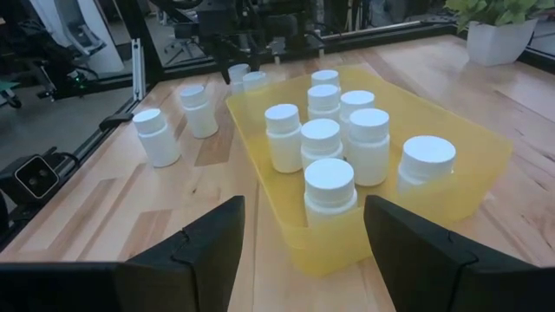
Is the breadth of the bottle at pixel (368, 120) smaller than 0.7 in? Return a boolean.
False
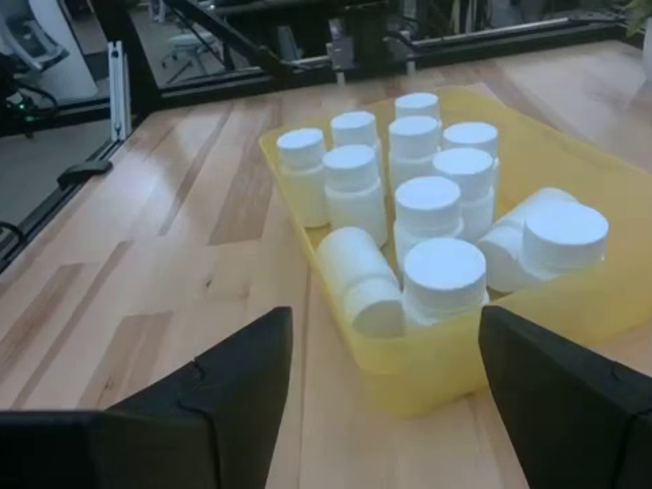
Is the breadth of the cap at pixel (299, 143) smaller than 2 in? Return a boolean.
True
